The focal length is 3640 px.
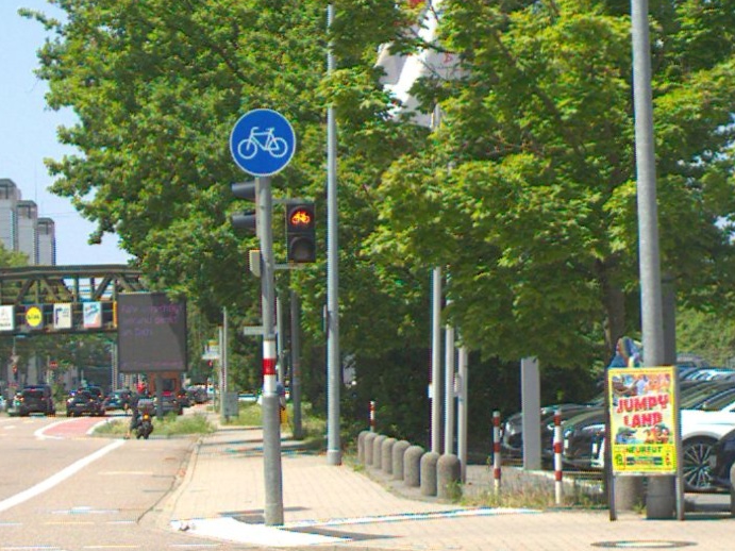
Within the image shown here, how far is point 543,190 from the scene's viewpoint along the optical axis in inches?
1272

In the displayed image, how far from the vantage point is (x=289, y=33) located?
208 ft

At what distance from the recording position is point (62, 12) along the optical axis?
67.1m

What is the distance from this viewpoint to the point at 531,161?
3609 cm

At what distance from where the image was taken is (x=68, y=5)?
67.2 metres

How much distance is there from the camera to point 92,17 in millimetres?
67107

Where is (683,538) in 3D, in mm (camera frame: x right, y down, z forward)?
(2367, 1957, 27349)

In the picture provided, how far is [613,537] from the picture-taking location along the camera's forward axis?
89.9ft

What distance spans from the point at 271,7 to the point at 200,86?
2.24m

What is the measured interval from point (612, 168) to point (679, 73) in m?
4.05

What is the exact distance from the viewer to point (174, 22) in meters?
68.1

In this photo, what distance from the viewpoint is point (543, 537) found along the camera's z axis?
27.5 m

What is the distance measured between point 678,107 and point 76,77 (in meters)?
50.0

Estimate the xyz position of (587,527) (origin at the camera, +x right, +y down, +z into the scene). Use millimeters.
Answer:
(1749, 1991, 29015)

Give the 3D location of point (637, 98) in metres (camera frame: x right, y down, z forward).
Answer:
(2.43, -1.58, 32.90)
